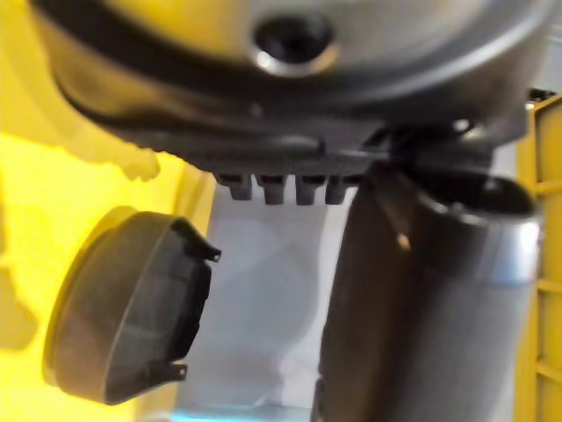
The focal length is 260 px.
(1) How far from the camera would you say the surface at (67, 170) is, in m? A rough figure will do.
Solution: 0.15 m.
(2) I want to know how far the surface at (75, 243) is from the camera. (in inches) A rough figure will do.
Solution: 6 in.
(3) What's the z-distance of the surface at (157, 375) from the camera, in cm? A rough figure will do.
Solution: 23 cm.
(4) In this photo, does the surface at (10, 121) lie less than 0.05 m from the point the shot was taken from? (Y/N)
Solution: N.
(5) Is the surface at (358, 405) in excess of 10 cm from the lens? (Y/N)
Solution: N.
